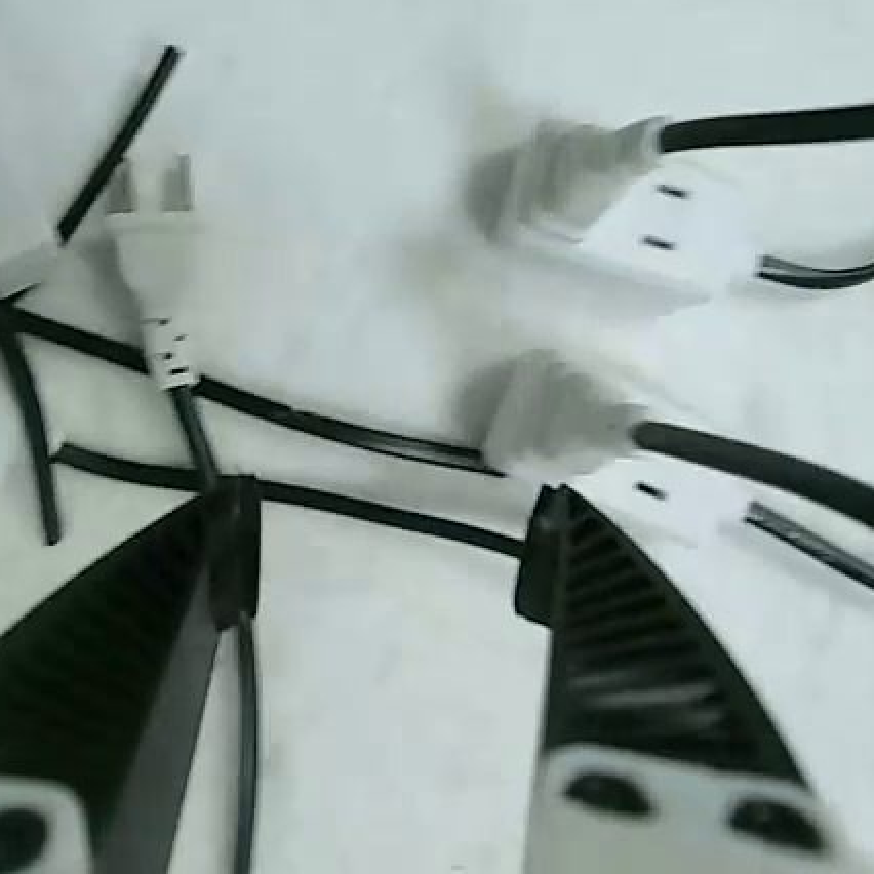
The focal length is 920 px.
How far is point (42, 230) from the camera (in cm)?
18.7
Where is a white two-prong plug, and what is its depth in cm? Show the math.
Pixel: (154, 236)
Edges: (148, 186), (173, 386)
Span in the image = √((173 − 148)² + (386 − 186)²) = 202 px
True span ≈ 4.5 cm
Depth = focal length × true span ÷ span in the image = 920 × 4.5 ÷ 202 = 20.5 cm
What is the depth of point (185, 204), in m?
0.20
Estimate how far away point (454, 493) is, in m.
0.21
